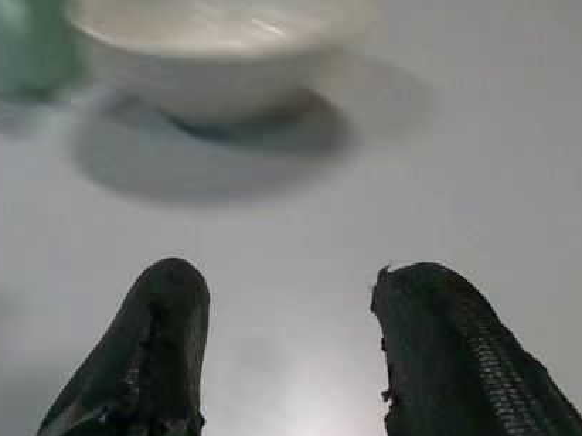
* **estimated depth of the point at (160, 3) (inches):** 14.3
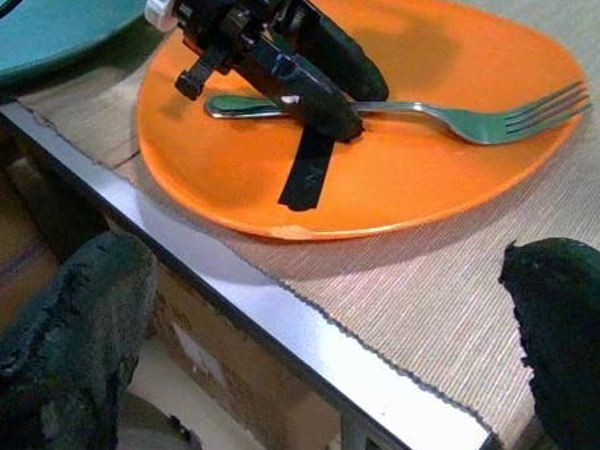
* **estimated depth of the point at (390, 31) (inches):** 13.4
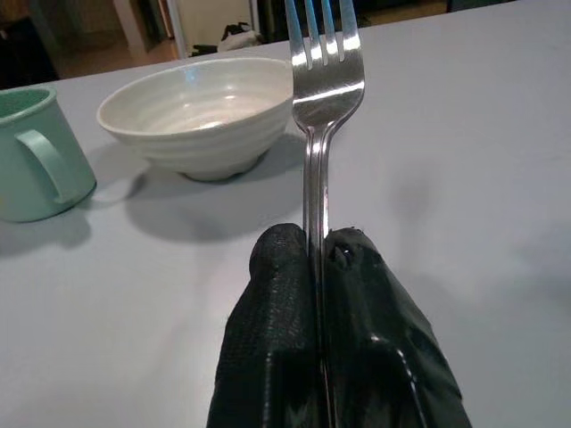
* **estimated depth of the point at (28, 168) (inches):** 9.8
